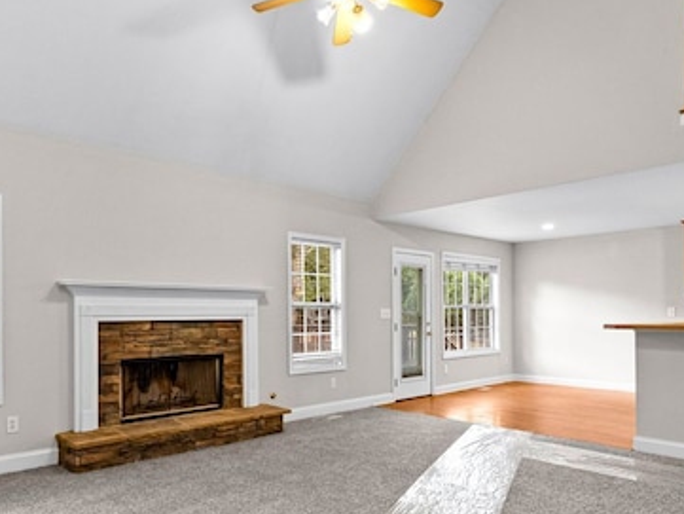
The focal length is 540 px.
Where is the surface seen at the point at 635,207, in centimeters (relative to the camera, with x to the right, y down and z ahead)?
(334, -53, 648)

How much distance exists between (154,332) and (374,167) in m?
3.22

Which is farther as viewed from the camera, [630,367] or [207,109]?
[630,367]

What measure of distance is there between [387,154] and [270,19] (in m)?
2.29

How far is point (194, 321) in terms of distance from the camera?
5102 mm

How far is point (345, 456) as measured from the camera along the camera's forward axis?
14.3ft

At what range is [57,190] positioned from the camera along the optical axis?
431 centimetres

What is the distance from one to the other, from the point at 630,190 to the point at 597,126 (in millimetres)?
934

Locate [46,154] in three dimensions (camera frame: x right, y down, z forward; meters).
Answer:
(-2.38, -0.81, 4.29)

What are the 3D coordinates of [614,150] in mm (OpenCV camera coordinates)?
(2347, -891, 4949)

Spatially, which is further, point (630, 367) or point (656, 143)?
point (630, 367)

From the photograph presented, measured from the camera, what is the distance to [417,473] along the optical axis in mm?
3874

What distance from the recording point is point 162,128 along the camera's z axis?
4786 mm

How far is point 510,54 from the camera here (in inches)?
225

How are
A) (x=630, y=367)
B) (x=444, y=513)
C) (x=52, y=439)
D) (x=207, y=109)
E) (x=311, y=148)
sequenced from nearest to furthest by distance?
(x=444, y=513) < (x=52, y=439) < (x=207, y=109) < (x=311, y=148) < (x=630, y=367)

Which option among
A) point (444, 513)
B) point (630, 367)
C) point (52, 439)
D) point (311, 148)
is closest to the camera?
point (444, 513)

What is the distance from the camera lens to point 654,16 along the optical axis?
485cm

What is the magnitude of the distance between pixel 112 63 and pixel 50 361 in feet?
7.82

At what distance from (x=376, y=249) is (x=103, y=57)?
3914 mm

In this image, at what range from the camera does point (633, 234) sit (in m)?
8.22

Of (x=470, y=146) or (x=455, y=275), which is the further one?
(x=455, y=275)

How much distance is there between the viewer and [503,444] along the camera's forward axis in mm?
4703

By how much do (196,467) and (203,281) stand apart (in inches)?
73.5
